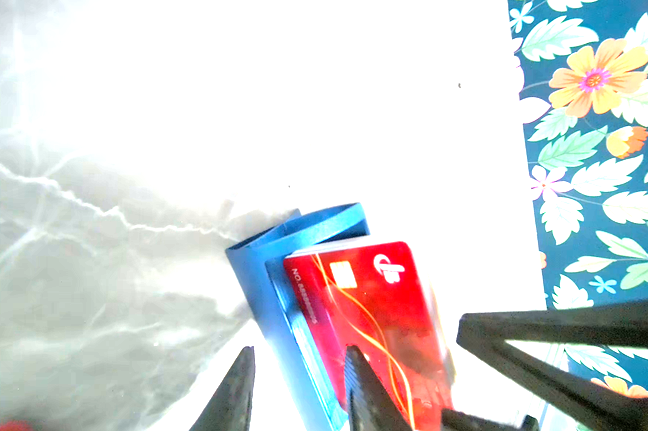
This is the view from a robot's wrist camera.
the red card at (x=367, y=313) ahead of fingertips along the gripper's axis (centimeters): 0.7
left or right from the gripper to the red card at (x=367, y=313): right
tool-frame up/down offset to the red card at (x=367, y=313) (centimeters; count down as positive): -1.6
